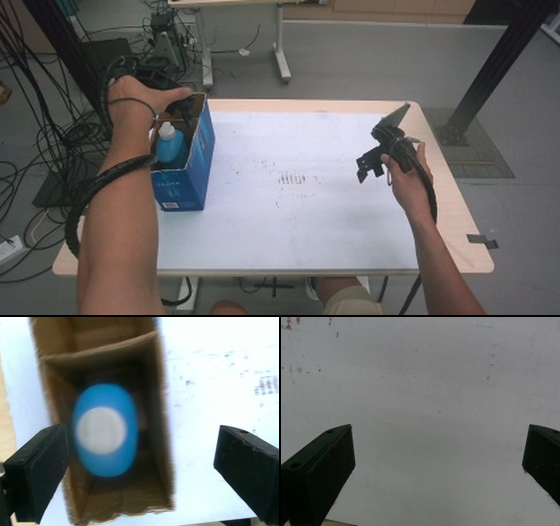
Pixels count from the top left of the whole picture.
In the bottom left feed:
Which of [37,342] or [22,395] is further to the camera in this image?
[22,395]

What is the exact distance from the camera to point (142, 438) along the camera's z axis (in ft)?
1.056

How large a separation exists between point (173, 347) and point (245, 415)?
16.9cm

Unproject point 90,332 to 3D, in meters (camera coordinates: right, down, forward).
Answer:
(-0.078, -0.140, 0.291)

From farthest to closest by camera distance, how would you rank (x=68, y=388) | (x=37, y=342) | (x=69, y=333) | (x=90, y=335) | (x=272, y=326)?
(x=272, y=326)
(x=90, y=335)
(x=69, y=333)
(x=68, y=388)
(x=37, y=342)

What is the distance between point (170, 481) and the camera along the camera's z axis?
17.7 cm

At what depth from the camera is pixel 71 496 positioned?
0.163 metres

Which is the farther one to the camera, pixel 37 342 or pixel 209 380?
pixel 209 380

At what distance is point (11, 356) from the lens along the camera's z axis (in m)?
0.294

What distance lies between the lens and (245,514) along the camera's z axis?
0.362 meters

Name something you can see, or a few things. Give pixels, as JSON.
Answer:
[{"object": "blue bottle", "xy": [105, 431]}]

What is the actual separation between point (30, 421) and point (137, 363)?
206mm

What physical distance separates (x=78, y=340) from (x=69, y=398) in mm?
138

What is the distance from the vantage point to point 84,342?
0.291 meters

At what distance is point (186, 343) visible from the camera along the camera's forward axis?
1.027 ft

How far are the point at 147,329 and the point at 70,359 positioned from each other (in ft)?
0.275

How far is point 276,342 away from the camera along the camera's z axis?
32.5cm

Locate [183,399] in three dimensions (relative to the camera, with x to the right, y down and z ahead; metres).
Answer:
(0.072, -0.037, 0.324)
